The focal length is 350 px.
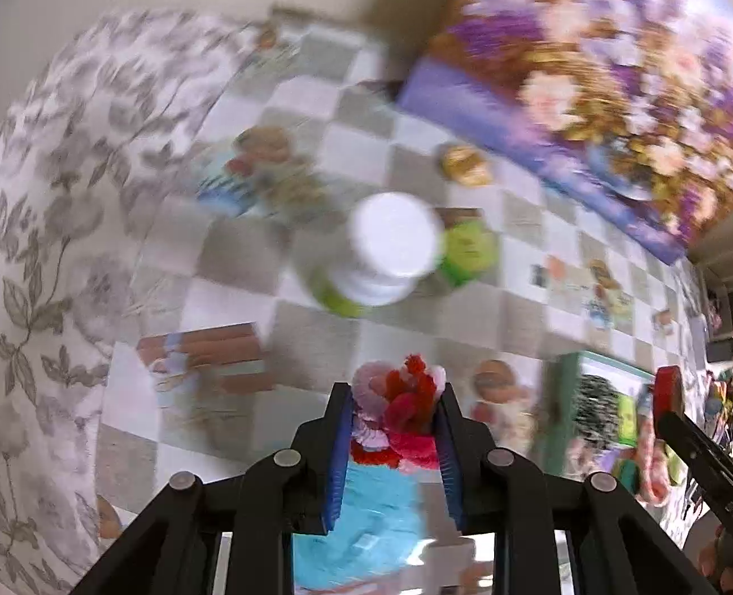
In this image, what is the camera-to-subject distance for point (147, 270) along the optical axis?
0.222 m

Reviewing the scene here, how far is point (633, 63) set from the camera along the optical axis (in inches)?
8.96

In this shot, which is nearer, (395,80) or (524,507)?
(524,507)

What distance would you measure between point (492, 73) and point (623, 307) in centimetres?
35.1

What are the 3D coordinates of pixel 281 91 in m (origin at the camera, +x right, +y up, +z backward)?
(-0.089, 0.210, -0.301)

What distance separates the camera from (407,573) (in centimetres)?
21.8

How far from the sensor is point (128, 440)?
0.614 ft

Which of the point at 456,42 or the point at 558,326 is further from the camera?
the point at 558,326

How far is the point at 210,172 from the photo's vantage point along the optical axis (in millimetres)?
258

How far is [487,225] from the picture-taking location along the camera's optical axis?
332 mm

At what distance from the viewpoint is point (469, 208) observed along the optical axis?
1.088ft

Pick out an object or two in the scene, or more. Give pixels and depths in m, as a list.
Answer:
- fluffy pink-red scrunchie (399, 396): 0.103 m

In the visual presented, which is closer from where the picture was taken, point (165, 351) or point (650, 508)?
point (165, 351)

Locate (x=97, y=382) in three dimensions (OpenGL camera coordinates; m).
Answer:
(-0.196, -0.060, -0.190)

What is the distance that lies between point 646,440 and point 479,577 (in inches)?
10.57

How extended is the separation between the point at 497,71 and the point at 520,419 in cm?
35.2

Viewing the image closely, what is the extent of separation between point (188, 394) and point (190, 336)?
41 millimetres

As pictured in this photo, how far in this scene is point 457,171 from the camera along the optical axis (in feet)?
1.052
